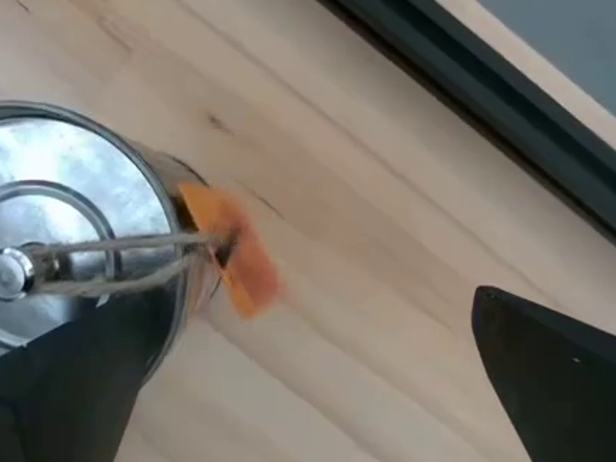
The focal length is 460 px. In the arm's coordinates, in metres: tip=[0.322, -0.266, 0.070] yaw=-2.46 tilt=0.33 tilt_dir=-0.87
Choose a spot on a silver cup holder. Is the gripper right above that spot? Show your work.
Silver cup holder: at (16, 267)
Going straight down, the gripper lands at: (299, 266)
Offset right in the image: about -0.068 m
Offset up in the image: about 0.010 m
Image right, in the arm's axes = (cos(yaw), sin(yaw)) = (cos(-2.46), sin(-2.46)) = (-0.777, -0.630)
Image up, in the arm's axes = (-sin(yaw), cos(yaw)) = (0.630, -0.777)
Move = offset right * image right + offset up * image up = -0.068 * (-0.777, -0.630) + 0.010 * (0.630, -0.777) = (0.059, 0.035) m
New position = tip + move = (0.322, -0.266) + (0.059, 0.035) = (0.381, -0.231) m
Distance to move = sqrt(0.059^2 + 0.035^2) = 0.069 m
Lined up (within 0.02 m)? 0.069 >= 0.02, so no
